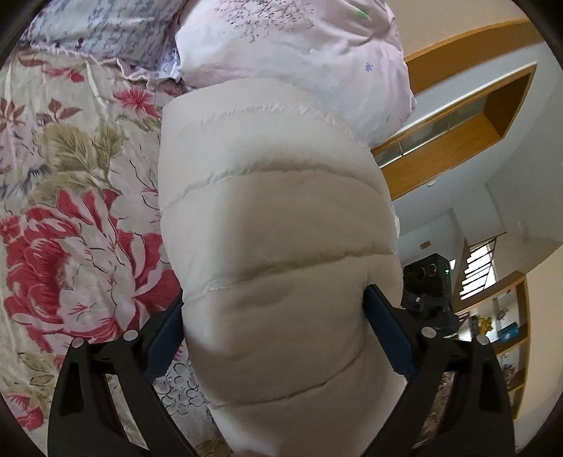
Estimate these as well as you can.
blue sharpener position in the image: Not in view
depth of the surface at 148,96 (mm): 154
